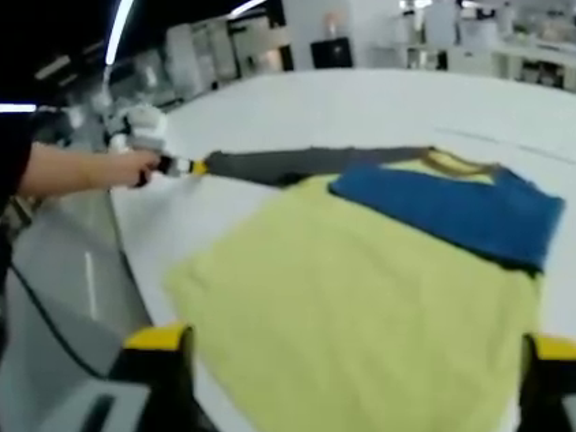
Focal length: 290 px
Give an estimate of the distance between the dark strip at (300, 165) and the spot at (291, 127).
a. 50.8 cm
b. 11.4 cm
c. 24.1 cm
c
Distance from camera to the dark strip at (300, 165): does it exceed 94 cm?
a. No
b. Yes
a
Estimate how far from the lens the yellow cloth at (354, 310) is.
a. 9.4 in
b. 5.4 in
a
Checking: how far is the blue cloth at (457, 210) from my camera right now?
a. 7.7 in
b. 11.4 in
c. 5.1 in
b
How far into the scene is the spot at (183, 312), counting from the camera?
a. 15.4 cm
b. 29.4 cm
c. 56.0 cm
b
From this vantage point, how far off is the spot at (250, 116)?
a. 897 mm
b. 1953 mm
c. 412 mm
a
